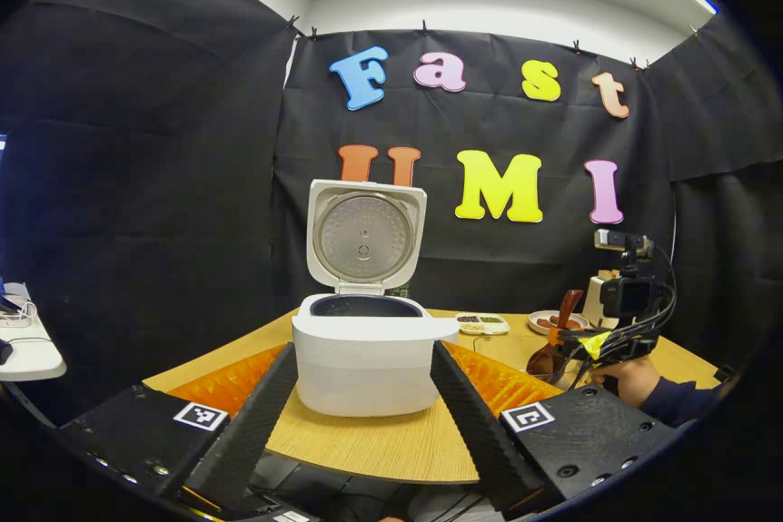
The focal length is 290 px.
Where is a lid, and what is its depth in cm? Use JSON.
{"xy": [366, 214], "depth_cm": 57.4}
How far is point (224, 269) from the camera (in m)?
0.946
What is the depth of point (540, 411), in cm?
6.3
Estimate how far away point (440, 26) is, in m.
1.216
